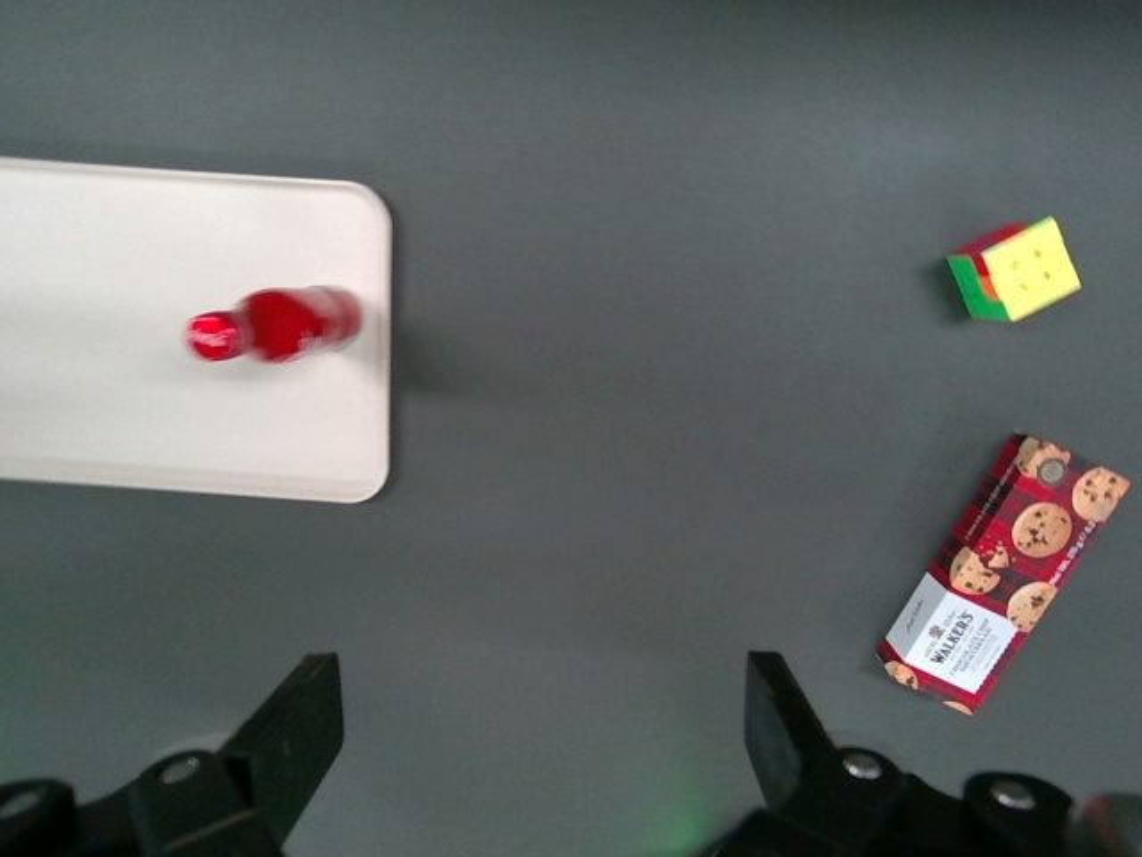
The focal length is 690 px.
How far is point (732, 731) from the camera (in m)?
0.66
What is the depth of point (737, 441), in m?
0.59
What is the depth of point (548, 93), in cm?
53.2
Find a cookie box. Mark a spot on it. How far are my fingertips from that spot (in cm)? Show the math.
Where the fingertips would meet: pixel (536, 665), depth ≈ 15.5 cm
Cookie box: pixel (1003, 575), depth ≈ 57.2 cm
Forward = object depth - fingertip depth = 57.2 - 15.5 = 41.7 cm
Right of the fingertips ≈ 36.6 cm
Down from the fingertips ≈ 7.0 cm
Distance = √(forward² + right² + down²) = √(41.7² + 36.6² + 7.0²) = 55.9 cm
